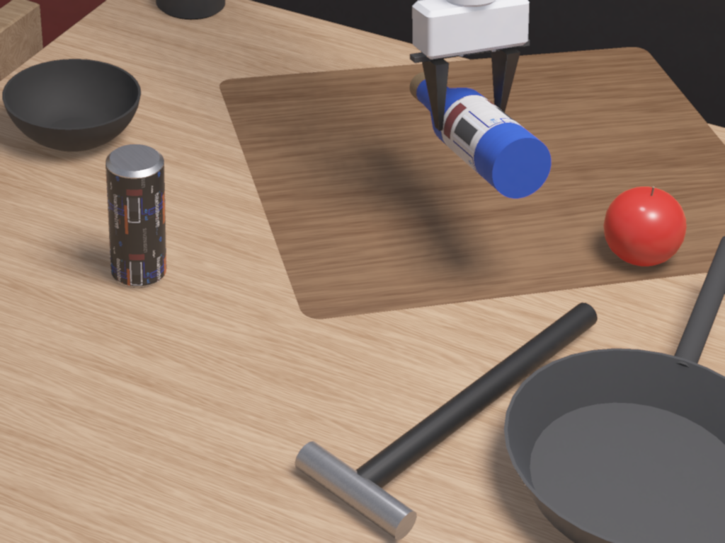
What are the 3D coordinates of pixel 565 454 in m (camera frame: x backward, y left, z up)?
(-1.261, -0.173, -0.157)

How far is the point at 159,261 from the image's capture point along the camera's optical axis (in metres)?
1.40

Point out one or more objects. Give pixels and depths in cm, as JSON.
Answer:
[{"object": "hammer", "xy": [434, 429], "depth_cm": 124.7}, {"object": "can", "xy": [136, 215], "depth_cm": 135.3}]

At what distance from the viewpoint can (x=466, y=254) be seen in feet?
4.87

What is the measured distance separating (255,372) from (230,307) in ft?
0.31

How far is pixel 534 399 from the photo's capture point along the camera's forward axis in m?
1.28

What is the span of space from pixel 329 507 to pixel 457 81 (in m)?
0.71

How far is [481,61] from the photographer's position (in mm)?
1799

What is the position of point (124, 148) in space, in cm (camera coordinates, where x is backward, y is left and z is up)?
(-135.6, 21.8, 11.3)

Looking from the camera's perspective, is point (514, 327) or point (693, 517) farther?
point (514, 327)

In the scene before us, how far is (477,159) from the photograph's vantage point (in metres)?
1.37

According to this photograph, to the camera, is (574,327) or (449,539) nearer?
(449,539)

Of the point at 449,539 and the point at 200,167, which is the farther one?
the point at 200,167

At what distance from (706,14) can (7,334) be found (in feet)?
3.39

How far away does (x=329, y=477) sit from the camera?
3.933 feet

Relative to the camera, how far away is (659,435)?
1288 mm

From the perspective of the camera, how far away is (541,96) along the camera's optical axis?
1741 millimetres

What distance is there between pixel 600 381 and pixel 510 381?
80 millimetres
